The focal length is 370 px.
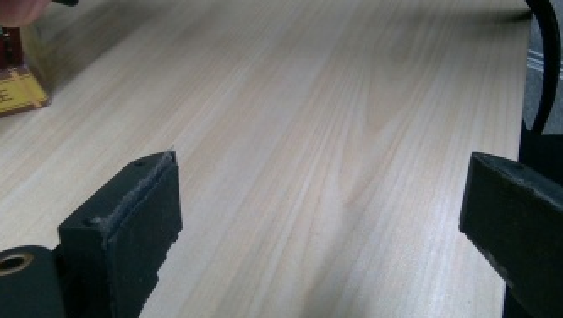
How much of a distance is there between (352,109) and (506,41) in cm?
11.8

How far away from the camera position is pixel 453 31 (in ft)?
0.719

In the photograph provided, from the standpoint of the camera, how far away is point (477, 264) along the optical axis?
0.145 m

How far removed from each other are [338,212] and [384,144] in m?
0.042

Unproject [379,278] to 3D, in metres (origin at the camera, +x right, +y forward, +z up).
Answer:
(0.037, 0.140, -0.045)

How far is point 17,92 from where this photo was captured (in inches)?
6.06

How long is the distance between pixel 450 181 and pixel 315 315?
0.085m

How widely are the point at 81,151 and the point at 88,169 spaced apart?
10mm

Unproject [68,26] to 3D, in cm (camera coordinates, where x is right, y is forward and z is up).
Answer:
(-11.4, 19.6, 7.1)

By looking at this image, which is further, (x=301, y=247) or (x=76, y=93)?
(x=76, y=93)

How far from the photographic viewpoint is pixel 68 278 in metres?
0.064

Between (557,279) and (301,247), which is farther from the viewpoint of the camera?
(301,247)

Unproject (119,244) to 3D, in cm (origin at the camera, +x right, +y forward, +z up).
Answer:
(-2.9, 6.7, -1.5)

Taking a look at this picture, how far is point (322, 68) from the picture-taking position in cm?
19.4

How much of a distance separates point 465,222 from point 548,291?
1.06 inches

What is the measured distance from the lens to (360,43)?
207 millimetres

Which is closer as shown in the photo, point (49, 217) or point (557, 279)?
point (557, 279)

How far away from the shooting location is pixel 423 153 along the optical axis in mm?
171

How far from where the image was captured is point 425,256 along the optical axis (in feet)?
0.476

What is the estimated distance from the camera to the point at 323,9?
0.220m

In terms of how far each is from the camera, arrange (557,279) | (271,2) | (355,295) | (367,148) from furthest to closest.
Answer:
(271,2), (367,148), (355,295), (557,279)

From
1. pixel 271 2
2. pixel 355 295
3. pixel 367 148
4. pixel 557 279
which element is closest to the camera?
pixel 557 279

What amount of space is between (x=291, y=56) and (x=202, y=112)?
0.059 metres
